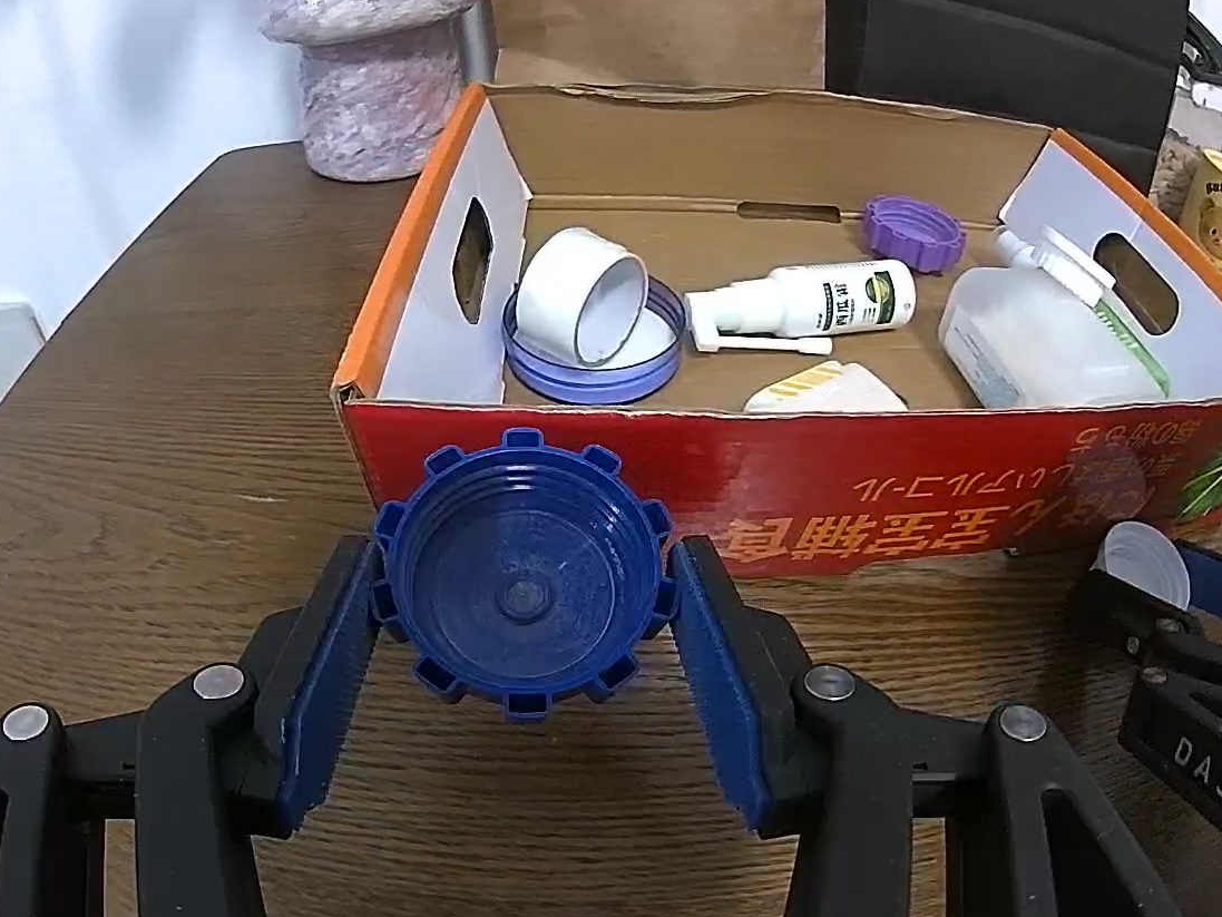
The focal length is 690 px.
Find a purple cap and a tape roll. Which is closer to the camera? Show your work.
Purple cap: pixel (907, 230), depth ≈ 28.2 cm
Tape roll: pixel (579, 305), depth ≈ 21.5 cm
Depths: 21.5 < 28.2
Closer: tape roll
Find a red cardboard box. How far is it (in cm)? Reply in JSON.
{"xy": [715, 185], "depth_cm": 33.2}
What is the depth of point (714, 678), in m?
0.085
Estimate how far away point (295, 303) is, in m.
0.297
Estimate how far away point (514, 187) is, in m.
0.322
